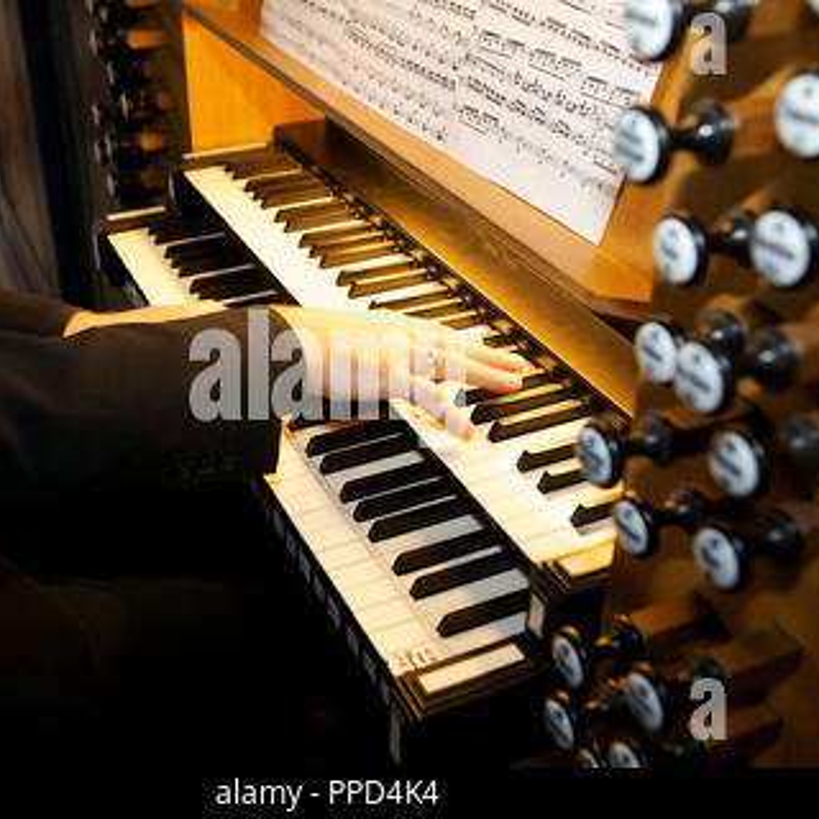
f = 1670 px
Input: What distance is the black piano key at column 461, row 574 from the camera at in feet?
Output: Approximately 4.4 feet.
